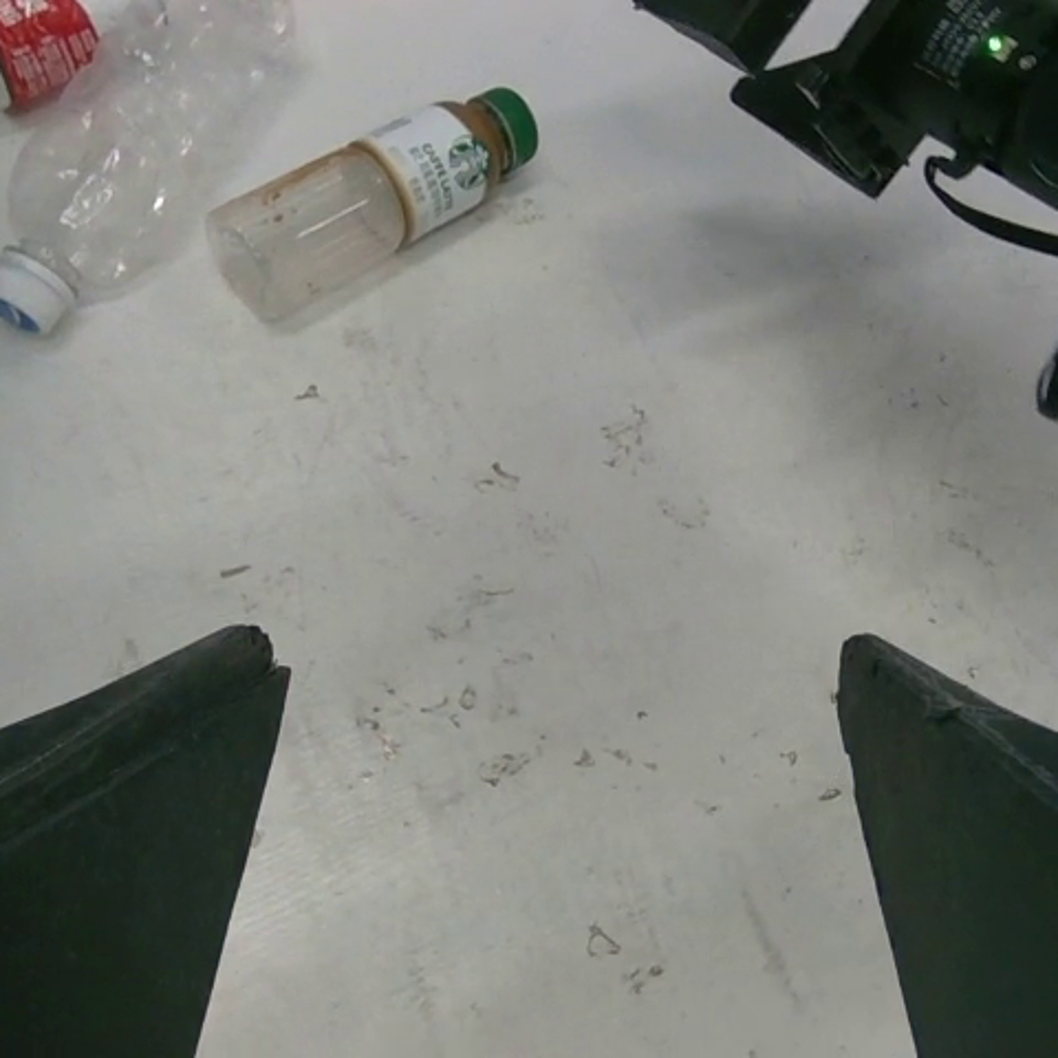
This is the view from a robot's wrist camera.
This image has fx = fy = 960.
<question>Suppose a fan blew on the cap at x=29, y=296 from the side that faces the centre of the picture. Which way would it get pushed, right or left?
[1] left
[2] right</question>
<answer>1</answer>
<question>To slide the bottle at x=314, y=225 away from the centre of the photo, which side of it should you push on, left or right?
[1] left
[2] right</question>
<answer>2</answer>
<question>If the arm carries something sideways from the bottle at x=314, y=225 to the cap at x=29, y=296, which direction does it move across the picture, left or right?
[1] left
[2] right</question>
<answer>1</answer>
